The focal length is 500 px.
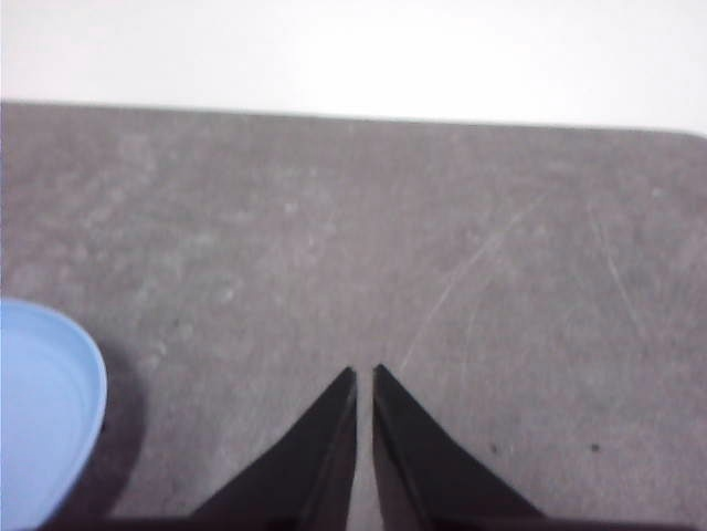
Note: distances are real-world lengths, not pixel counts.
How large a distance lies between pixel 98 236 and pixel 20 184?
5.73 inches

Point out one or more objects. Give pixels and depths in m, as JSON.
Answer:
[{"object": "blue plate", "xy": [44, 408], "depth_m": 0.259}]

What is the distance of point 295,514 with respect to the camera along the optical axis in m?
0.067

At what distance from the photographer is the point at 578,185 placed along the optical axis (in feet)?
1.819

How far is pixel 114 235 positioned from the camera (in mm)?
412

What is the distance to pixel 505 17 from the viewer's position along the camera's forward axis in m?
0.635

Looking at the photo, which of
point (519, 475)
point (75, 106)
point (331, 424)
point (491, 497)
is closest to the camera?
point (491, 497)

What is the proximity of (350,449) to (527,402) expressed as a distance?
0.208 m

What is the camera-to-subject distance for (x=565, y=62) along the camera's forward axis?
66.7cm

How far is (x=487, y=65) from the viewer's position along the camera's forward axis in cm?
66.9

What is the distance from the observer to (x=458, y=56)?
66.3 cm

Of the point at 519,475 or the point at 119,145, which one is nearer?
the point at 519,475

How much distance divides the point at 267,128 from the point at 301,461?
2.039ft

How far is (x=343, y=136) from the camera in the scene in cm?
64.4

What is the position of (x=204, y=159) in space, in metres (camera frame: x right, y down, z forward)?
(-0.176, -0.116, 0.557)

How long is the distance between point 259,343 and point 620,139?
0.610 metres

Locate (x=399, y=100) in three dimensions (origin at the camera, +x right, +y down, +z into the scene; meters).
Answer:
(0.052, -0.229, 0.696)

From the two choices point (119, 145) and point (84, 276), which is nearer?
point (84, 276)
